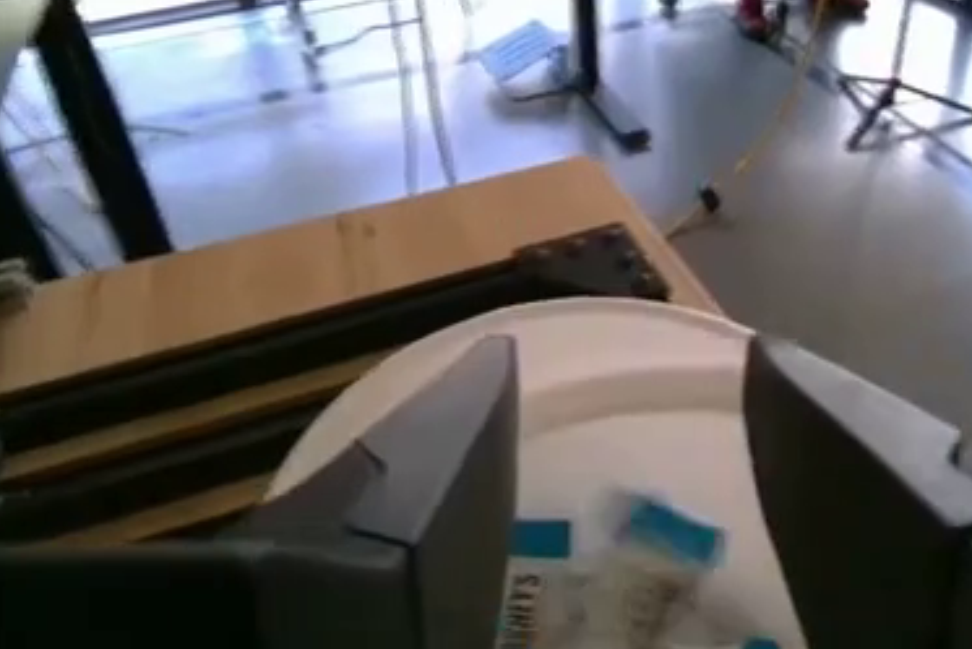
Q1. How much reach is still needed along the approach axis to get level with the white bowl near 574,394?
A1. Close to 13.3 cm.

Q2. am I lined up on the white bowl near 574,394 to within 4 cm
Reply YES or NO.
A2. NO

